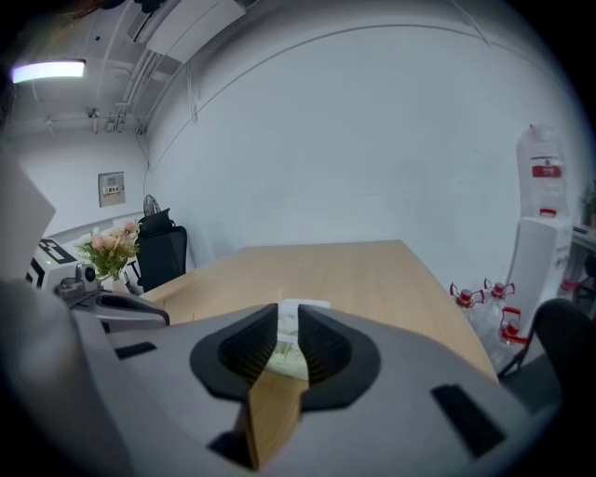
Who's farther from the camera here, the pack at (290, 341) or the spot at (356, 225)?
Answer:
the spot at (356, 225)
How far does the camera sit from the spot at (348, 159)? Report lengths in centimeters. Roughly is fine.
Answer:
around 61 centimeters
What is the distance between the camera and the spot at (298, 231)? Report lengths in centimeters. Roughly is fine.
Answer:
around 82 centimeters
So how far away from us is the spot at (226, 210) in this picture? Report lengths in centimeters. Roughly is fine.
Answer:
around 102 centimeters
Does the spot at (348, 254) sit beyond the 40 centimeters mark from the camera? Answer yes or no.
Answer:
yes
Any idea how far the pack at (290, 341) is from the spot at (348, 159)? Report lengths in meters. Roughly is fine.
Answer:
around 0.74 meters
